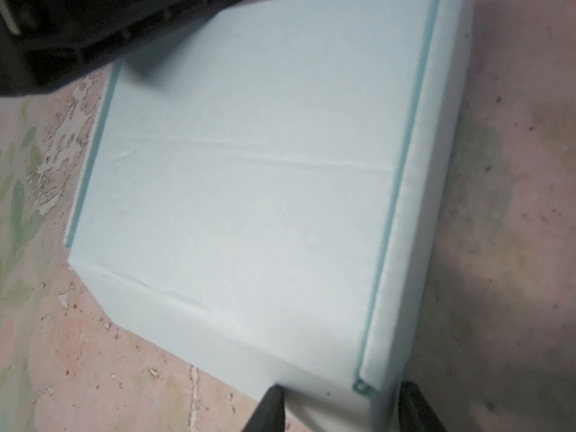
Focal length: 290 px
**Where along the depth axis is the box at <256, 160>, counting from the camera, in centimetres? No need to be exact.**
10 cm

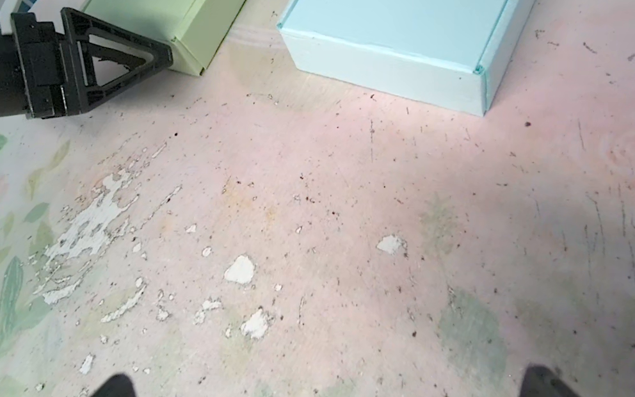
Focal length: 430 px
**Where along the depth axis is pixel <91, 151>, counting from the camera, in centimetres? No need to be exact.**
40 cm

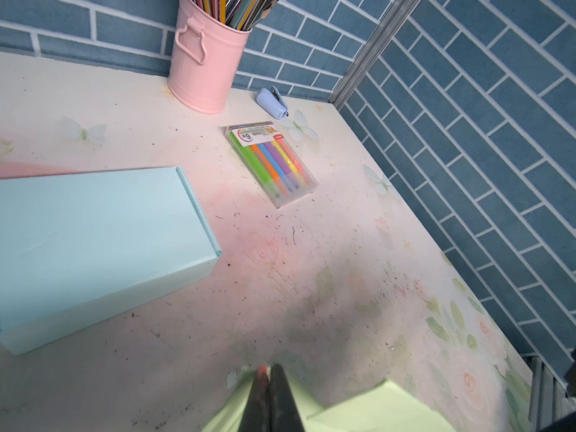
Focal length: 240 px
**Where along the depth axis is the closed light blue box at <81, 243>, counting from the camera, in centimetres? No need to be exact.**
16 cm

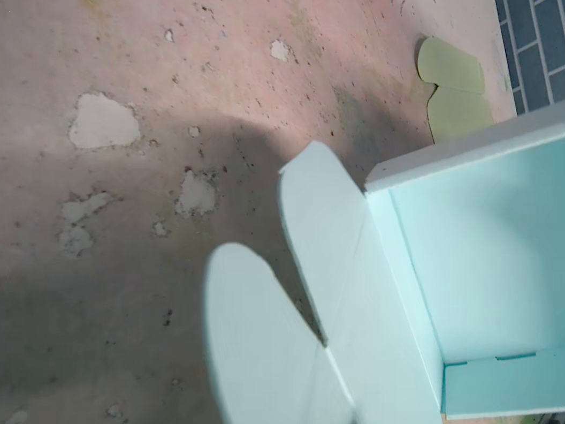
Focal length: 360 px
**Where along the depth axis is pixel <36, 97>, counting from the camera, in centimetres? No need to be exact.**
13 cm

